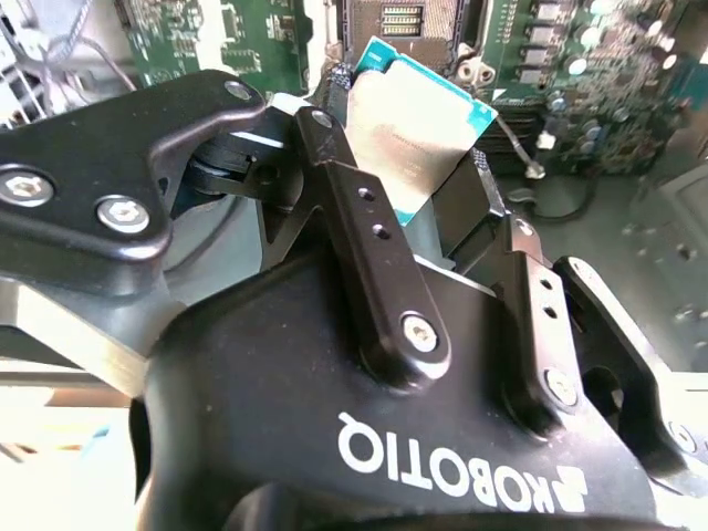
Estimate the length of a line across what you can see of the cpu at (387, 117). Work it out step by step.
Actual size ≈ 4.9 cm
Endpoints: (352, 89), (452, 170)
Apparent size = sqrt((452 - 352)^2 + (170 - 89)^2) = 129 px
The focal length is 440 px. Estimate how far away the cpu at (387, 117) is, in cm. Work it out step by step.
Depth = focal length * actual size / apparent size = 440 * 4.9 / 129 = 16.7 cm
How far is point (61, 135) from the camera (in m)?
0.076
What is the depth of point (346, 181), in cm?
9.6
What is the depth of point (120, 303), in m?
0.074
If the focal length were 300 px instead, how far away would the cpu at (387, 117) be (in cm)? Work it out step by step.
Depth = focal length * actual size / apparent size = 300 * 4.9 / 129 = 11.4 cm
